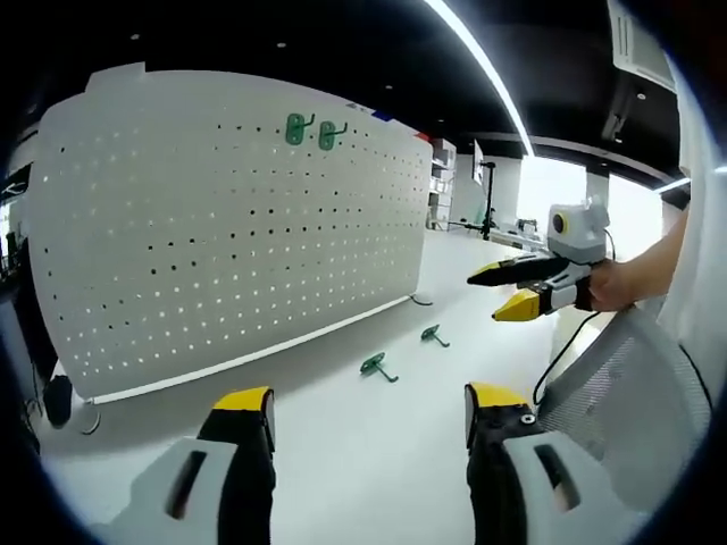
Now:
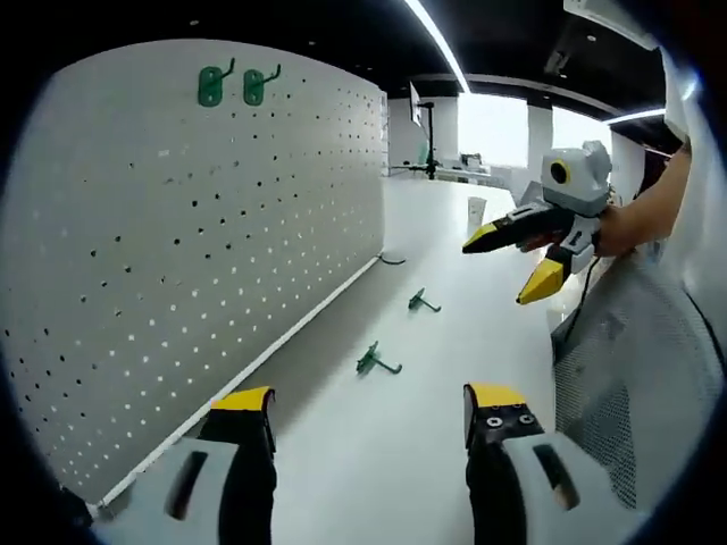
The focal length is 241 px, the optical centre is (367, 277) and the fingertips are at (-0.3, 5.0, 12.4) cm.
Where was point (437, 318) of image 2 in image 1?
[444, 352]
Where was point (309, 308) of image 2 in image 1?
[327, 323]
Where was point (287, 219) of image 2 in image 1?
[325, 244]
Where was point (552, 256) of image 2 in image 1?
[534, 288]
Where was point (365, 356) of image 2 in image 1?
[370, 360]
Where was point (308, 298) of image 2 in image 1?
[327, 314]
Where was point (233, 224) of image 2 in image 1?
[280, 236]
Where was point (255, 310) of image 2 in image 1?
[279, 308]
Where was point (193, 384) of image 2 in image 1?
[211, 346]
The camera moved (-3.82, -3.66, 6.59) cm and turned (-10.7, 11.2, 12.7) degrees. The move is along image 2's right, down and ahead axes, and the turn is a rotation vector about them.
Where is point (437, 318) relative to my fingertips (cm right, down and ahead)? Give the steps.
Same point in image 1: (444, 352)
Lens distortion: too large to triangulate
Estimated depth ≈ 34.1 cm
Right of the camera ≈ 10.4 cm
Down from the camera ≈ 6.0 cm
From the fingertips = (right, down, depth) - fingertips = (10.4, 6.0, 34.1) - (-0.3, 5.0, 12.4) = (10.7, 1.0, 21.7) cm
If I closed now, would that point be between the fingertips? no
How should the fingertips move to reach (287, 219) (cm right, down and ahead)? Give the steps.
Same point in image 1: (325, 244)
Lens distortion: too large to triangulate
Estimated depth ≈ 27.1 cm
Right of the camera ≈ -9.5 cm
Down from the camera ≈ -6.9 cm
From the fingertips = (right, down, depth) - fingertips = (-9.5, -6.9, 27.1) - (-0.3, 5.0, 12.4) = (-9.2, -11.9, 14.7) cm
If I closed now, would that point be between the fingertips? no
